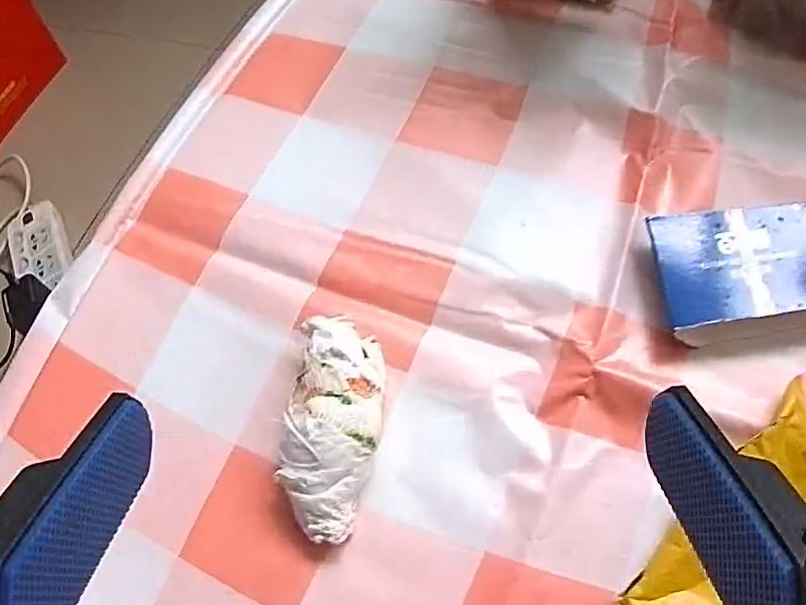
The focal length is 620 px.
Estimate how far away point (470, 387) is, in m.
0.246
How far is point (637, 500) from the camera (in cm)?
21.2
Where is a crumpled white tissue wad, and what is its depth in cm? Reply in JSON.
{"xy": [329, 428], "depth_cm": 21.4}
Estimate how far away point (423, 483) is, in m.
0.227
